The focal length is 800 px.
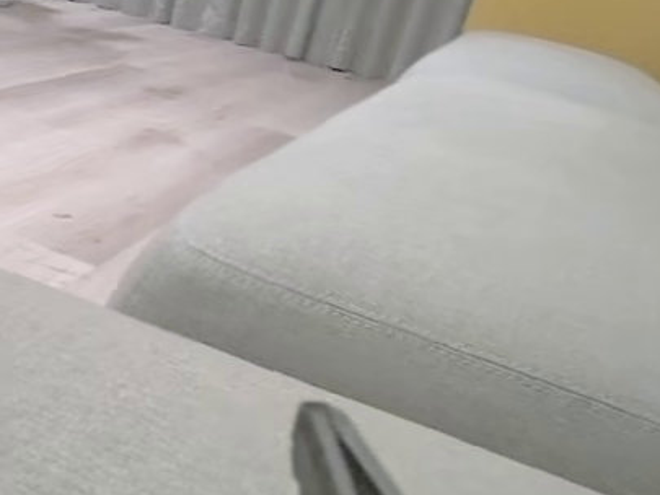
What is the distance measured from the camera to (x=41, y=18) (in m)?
3.111

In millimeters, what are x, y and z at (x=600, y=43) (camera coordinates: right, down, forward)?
(756, -579, 2710)

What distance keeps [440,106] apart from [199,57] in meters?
2.258

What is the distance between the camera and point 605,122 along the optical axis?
4.158ft

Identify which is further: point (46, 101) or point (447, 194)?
point (46, 101)

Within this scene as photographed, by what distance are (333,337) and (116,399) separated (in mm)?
264

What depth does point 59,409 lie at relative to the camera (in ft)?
0.791

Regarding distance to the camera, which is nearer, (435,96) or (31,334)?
(31,334)

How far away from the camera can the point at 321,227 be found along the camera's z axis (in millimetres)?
576

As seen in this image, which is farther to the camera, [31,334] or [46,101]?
[46,101]

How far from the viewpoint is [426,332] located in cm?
51.4

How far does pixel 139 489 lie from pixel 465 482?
0.126 metres

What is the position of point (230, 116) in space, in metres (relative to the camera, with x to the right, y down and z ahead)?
(-0.287, -0.374, 2.384)

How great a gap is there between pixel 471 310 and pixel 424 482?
26.0cm

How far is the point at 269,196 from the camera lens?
61.3 cm

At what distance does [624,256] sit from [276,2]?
3.197 metres

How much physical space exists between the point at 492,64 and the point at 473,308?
1320 mm

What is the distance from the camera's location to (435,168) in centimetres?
74.8

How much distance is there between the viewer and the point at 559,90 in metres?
1.628

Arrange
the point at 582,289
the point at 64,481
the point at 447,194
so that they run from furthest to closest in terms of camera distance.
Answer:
the point at 447,194 → the point at 582,289 → the point at 64,481

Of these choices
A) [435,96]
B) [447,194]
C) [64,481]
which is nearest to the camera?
[64,481]

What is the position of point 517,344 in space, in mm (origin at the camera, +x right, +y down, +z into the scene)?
(108, 59, 517)

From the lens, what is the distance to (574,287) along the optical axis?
0.576 meters
